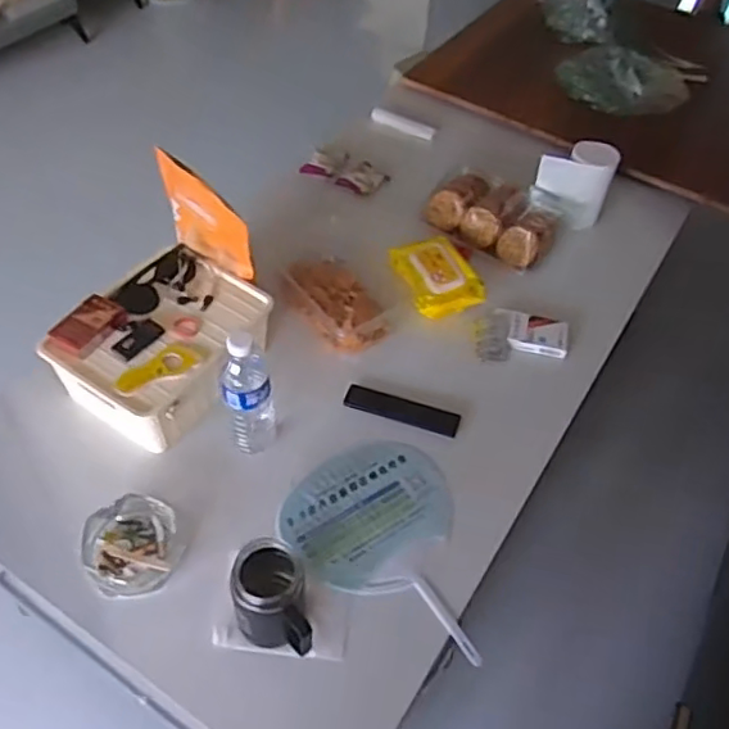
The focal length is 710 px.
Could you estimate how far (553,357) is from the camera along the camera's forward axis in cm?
107.0

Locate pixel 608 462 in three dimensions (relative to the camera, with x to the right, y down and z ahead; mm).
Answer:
(483, 194, 1408)

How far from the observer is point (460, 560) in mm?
863

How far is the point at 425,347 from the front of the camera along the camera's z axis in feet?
3.520

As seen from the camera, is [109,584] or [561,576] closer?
[109,584]

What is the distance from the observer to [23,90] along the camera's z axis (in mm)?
2243

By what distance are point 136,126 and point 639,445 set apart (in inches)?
82.07

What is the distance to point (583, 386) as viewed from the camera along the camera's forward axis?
103.8 centimetres

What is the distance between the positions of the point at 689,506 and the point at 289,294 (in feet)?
2.762

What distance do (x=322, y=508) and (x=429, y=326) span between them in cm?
34.0

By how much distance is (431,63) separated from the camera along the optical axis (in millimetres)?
1576

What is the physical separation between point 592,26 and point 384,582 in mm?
1342

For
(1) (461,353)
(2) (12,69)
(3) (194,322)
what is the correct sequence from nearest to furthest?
(3) (194,322)
(1) (461,353)
(2) (12,69)

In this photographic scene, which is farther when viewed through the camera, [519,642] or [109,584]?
[519,642]

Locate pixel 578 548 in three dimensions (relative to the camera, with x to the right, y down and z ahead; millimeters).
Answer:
(407, 351, 1357)

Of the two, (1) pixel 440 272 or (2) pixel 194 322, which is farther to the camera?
(1) pixel 440 272

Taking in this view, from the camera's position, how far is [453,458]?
0.954 m

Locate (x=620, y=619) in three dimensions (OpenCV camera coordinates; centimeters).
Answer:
(45.9, 45.6, 127.7)

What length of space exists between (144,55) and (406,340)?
2004 mm

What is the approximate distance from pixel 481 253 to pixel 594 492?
54.1 centimetres

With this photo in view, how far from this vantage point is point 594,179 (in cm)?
119.5

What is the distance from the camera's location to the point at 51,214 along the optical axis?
2415 millimetres

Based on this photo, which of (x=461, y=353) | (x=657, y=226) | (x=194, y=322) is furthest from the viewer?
(x=657, y=226)
